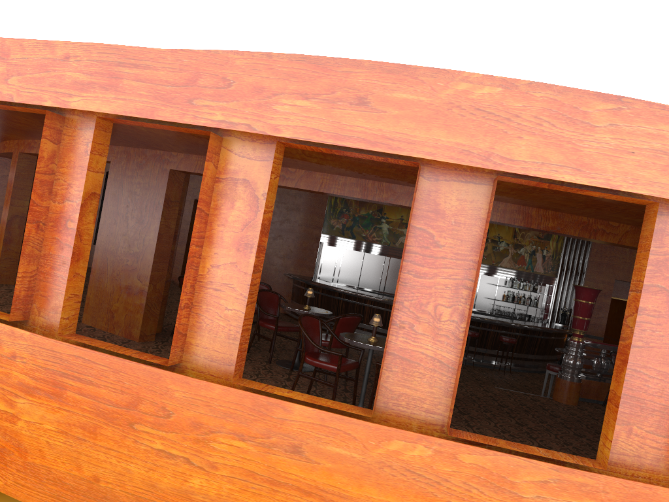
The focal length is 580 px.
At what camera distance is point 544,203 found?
5.24 metres

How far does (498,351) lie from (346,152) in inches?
379

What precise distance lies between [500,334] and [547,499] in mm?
9763

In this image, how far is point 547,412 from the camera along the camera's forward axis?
23.3 ft

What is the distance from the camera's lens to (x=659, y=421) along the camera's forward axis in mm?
3197

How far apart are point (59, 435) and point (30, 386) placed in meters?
0.38

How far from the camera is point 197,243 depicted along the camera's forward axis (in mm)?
3567

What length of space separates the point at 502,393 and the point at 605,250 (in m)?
8.69

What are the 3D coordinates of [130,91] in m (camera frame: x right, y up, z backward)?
(-1.26, 1.03, -3.58)

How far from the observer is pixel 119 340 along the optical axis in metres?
6.65

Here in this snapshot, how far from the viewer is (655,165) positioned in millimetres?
2981

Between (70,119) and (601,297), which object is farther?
(601,297)

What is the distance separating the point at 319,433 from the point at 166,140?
12.3 feet

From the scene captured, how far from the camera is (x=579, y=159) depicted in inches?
119

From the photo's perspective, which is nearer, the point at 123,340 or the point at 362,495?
the point at 362,495

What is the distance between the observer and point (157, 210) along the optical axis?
676 centimetres

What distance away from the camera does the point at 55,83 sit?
149 inches

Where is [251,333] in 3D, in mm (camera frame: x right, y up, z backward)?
(-1259, -1126, -8824)

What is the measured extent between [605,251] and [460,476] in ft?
43.9

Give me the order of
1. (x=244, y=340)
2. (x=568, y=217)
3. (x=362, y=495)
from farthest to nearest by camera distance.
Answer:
(x=568, y=217), (x=244, y=340), (x=362, y=495)

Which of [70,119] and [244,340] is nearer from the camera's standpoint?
[244,340]

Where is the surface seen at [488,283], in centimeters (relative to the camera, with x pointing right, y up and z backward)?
(409, -65, -1540)

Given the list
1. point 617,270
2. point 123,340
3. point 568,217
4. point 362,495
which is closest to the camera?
point 362,495
